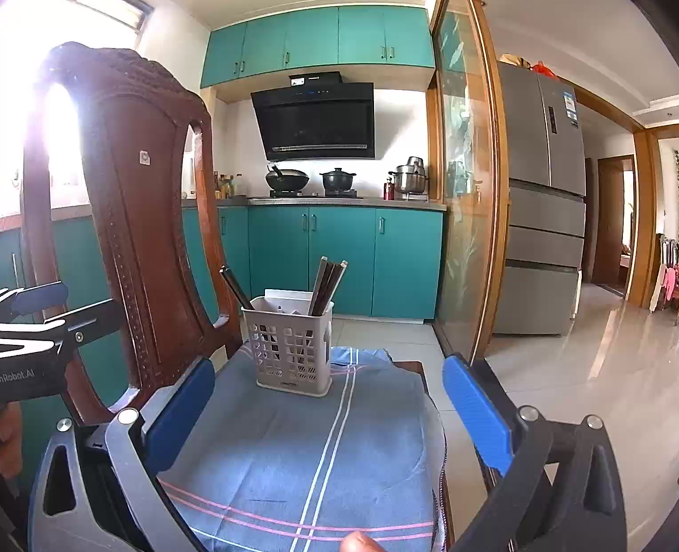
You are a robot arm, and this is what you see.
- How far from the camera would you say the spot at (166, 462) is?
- 0.06 m
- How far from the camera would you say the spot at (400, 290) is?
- 1.79 m
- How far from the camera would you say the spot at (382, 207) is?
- 1.68 m
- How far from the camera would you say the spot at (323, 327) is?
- 0.43 m
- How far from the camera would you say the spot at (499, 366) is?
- 1.28 m
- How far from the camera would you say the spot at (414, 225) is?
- 1.68 m
